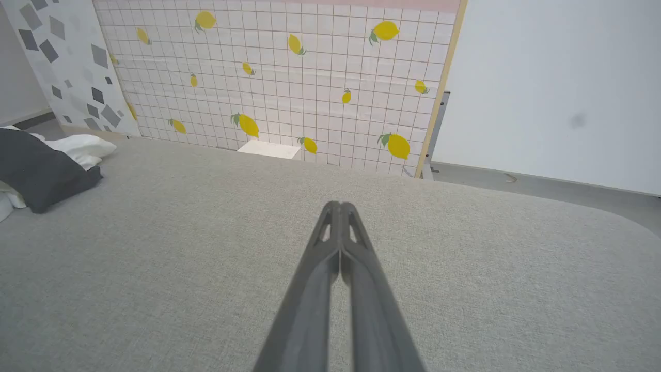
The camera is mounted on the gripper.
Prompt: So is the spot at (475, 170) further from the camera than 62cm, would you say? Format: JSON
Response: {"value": true}

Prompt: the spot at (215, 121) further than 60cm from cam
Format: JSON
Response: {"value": true}

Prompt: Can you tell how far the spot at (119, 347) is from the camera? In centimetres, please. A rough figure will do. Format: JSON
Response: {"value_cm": 20}

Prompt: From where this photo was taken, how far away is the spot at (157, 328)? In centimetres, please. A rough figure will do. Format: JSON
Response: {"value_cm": 21}

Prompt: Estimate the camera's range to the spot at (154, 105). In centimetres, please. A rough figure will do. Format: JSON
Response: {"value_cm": 108}

